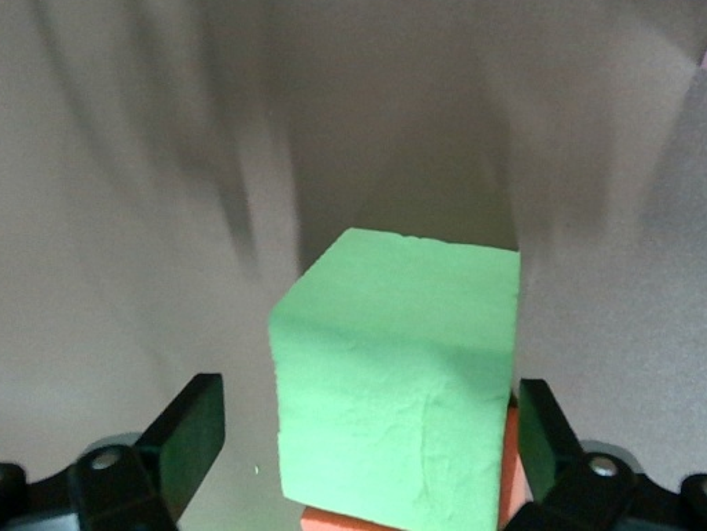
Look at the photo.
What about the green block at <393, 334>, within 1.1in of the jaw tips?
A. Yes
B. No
B
